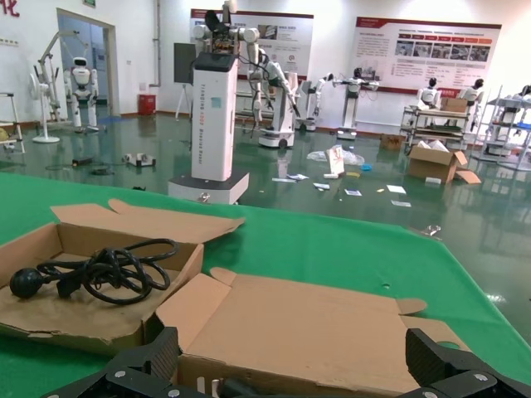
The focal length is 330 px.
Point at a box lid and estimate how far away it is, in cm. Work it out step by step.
Pixel: (135, 220)
Endpoints: (54, 206), (228, 232)
Span in the image = √((228 − 54)² + (232 − 206)²) = 176 px
Physical span ≈ 31.5 cm
Distance from the camera = focal length × physical span ÷ span in the image = 330 × 31.5 ÷ 176 = 59.1 cm
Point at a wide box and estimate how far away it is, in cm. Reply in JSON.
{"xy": [434, 163], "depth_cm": 436.1}
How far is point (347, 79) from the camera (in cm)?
639.2
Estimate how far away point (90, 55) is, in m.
5.743
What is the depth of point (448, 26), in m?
5.789
